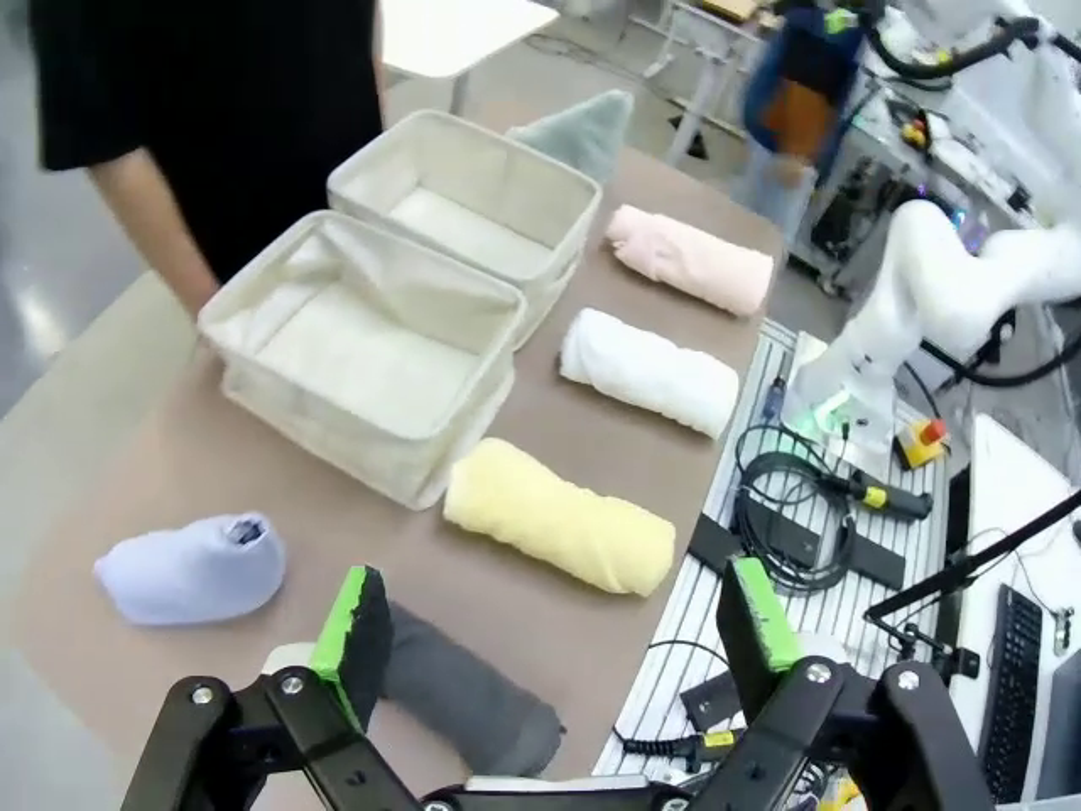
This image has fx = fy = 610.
The real-world width of the white towel seen at (x=635, y=367) is close to 0.09 m.
A straight line from the white towel seen at (x=635, y=367) to the yellow roll seen at (x=602, y=539) would be 0.21 m long.
The white towel seen at (x=635, y=367) lies at roughly 0.68 m from the camera.
